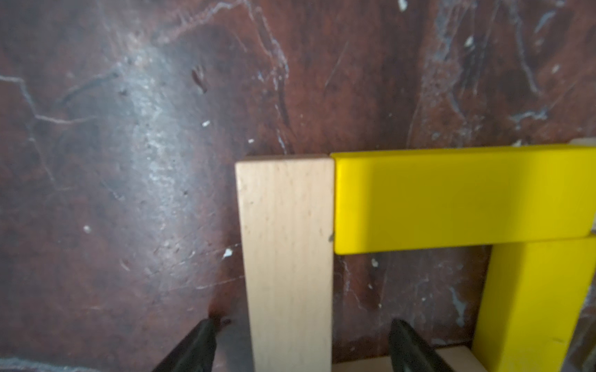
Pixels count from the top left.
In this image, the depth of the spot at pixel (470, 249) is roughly 9.6 centimeters.
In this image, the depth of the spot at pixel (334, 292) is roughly 9.7 centimeters.
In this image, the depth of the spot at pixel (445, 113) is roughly 8.2 centimeters.
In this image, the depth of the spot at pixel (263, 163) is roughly 6.9 centimeters.
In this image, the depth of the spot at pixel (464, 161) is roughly 7.2 centimeters.
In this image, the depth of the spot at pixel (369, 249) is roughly 7.8 centimeters.
